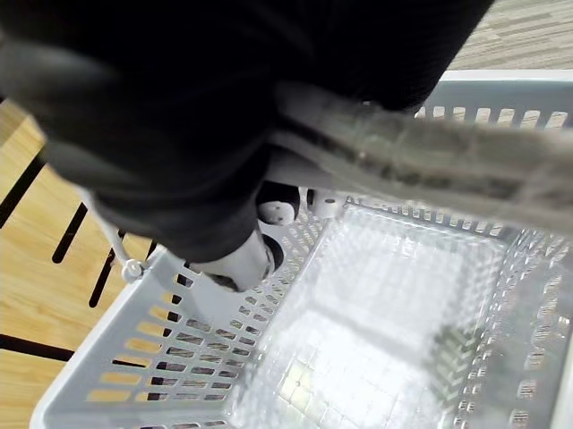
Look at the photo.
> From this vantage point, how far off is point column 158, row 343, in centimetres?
Roughly 23.2 cm.
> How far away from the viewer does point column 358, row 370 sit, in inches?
I'd say 11.2 in.
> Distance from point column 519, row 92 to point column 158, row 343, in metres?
About 0.318 m apart.
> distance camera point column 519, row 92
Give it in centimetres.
That's 16.1 cm.
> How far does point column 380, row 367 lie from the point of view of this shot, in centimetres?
27.7 cm or so.
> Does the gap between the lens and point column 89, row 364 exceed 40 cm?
Nope
